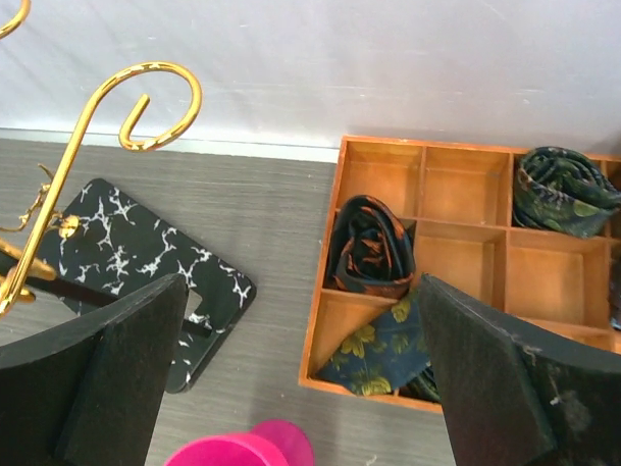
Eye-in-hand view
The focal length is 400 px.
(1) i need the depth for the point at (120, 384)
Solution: around 9.8 cm
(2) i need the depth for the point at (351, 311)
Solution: around 41.4 cm
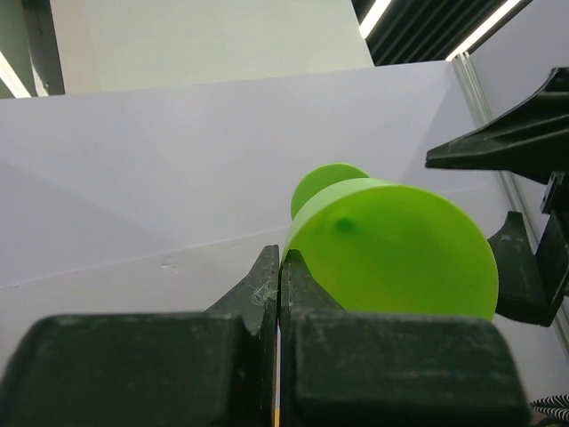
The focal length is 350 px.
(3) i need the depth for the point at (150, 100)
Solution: around 72.0 cm
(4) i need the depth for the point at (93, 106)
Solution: around 68.8 cm
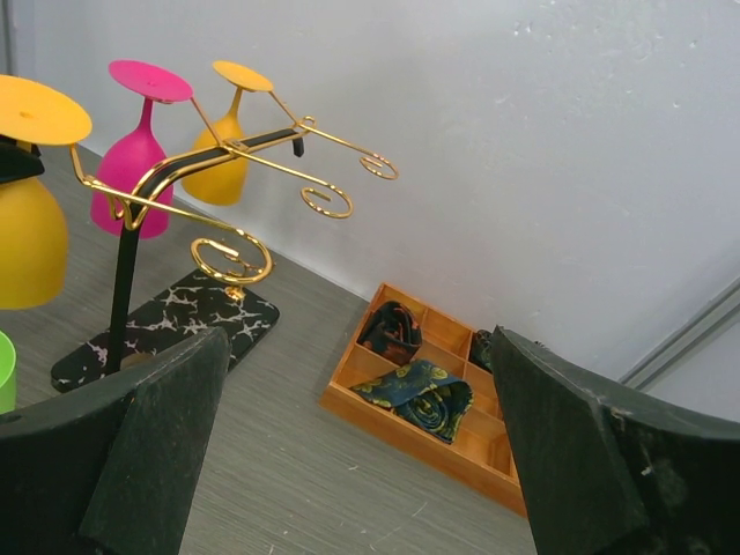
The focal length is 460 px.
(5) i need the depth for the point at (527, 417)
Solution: around 11.6 cm
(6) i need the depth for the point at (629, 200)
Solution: around 62.2 cm
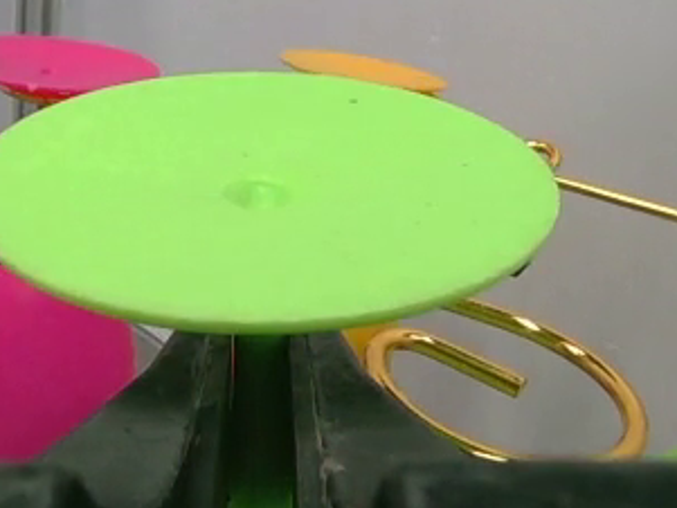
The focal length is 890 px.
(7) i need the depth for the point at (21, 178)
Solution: around 10.8 cm
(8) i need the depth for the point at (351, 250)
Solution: around 10.0 cm
